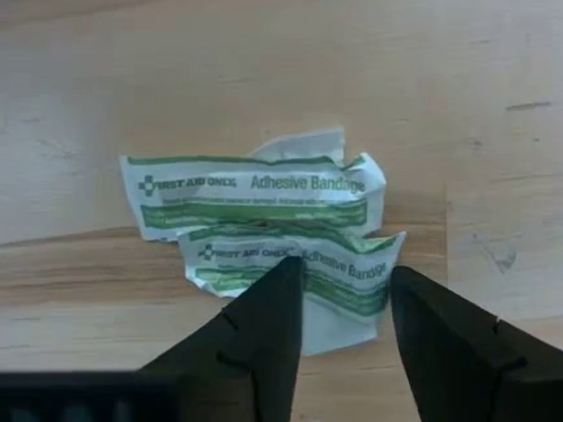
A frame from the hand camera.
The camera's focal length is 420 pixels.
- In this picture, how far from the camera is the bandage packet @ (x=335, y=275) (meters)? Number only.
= 0.106
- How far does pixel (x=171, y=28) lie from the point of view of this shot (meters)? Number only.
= 0.088
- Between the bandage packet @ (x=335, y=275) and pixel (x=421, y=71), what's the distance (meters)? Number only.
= 0.052
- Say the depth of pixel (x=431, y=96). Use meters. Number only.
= 0.091
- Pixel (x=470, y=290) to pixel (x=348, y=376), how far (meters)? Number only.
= 0.043
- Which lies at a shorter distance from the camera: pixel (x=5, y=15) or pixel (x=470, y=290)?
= pixel (x=5, y=15)
